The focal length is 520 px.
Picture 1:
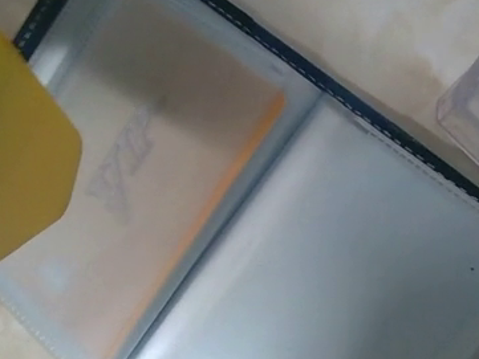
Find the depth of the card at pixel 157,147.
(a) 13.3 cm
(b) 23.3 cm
(a) 13.3 cm
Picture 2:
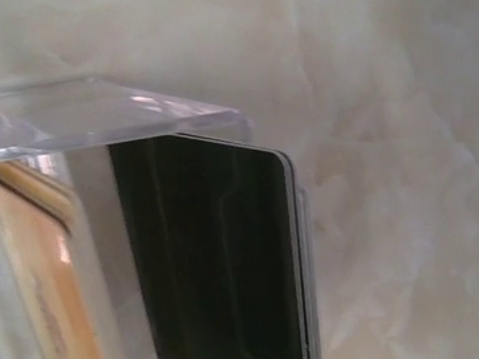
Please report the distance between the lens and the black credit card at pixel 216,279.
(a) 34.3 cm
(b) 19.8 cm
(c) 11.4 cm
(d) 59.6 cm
(c) 11.4 cm
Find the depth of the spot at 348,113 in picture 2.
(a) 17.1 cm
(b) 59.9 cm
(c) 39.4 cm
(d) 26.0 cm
(a) 17.1 cm
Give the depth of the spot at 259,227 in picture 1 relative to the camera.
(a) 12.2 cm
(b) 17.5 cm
(a) 12.2 cm
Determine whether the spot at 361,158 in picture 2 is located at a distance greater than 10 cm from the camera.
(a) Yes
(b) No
(a) Yes
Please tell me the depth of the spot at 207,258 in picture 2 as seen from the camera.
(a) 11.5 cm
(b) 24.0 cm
(a) 11.5 cm
